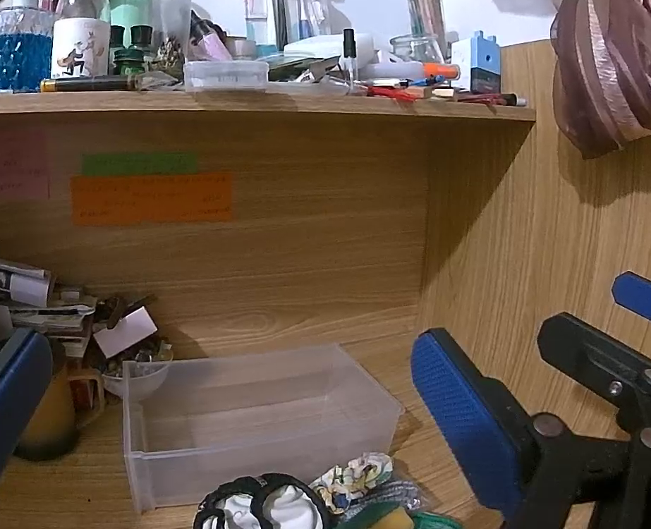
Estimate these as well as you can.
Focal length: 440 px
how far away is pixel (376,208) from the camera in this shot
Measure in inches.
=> Around 25.7 inches
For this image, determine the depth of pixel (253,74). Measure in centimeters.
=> Around 29.7 centimeters
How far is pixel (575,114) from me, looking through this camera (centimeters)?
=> Around 33.3 centimeters
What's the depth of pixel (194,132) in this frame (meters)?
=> Around 0.508 meters
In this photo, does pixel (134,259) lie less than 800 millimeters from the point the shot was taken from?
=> Yes
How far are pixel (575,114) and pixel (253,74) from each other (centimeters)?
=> Around 29.0 centimeters
